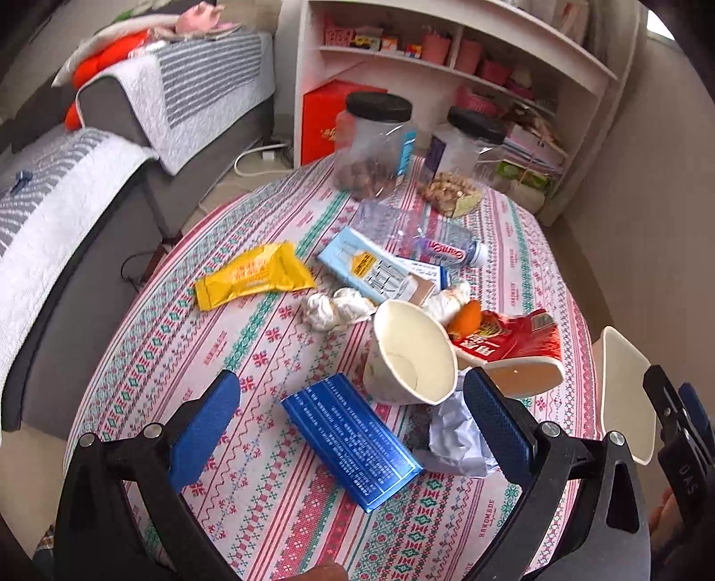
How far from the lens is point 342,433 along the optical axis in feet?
0.608

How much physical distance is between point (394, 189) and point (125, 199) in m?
0.548

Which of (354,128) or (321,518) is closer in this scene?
(321,518)

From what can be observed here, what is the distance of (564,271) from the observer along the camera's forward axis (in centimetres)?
78.0

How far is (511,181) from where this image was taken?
790 mm

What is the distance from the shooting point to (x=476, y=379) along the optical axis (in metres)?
0.098

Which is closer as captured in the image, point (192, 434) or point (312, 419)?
point (192, 434)

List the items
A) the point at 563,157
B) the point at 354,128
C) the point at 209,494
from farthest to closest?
1. the point at 563,157
2. the point at 354,128
3. the point at 209,494

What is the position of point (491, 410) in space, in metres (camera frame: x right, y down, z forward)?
(0.050, 0.041, 0.083)

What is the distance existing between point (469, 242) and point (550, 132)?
2.641ft

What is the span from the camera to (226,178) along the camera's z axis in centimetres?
82.3

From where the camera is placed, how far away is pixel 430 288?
10.39 inches

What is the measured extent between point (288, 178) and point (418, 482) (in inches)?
18.81

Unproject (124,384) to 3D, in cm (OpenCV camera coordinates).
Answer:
(-24.0, 9.3, 20.5)

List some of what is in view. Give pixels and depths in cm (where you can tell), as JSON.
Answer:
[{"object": "red cup", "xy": [514, 349], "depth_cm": 20.7}, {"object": "clear bottle", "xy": [425, 239]}, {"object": "yellow wrapper", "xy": [253, 275], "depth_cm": 29.7}, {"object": "blue-white carton", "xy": [376, 268], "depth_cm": 27.9}, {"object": "blue packet", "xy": [351, 440], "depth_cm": 18.3}, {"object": "patterned tablecloth", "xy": [286, 505], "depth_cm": 17.6}]

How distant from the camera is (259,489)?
181mm

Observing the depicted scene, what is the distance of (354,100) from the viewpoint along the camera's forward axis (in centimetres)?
29.7

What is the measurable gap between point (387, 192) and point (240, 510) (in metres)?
0.447
